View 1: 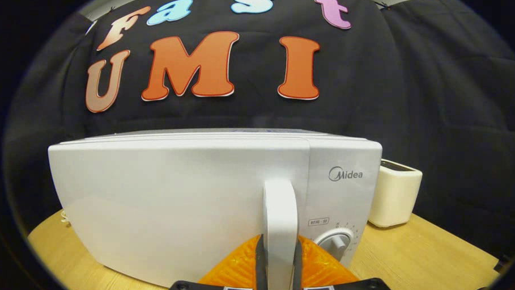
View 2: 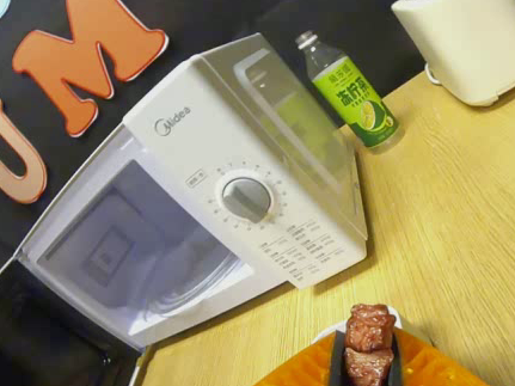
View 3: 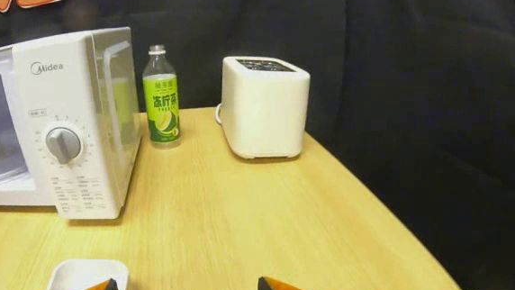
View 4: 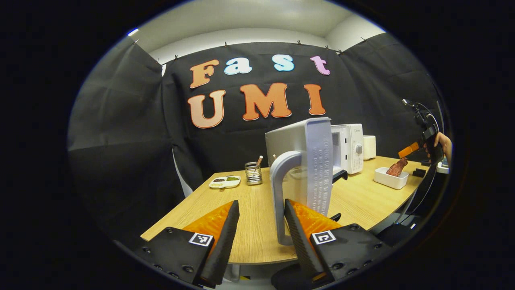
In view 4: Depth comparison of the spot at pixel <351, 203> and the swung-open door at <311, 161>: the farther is the spot at pixel <351, 203>.
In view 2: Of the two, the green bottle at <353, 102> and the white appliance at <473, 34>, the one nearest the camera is the white appliance.
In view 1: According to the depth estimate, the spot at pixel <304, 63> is 60.7 cm from the camera.
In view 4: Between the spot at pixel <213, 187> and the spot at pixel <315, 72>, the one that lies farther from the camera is the spot at pixel <315, 72>.
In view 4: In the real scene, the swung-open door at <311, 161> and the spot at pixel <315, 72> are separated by 120.2 cm, point to point.
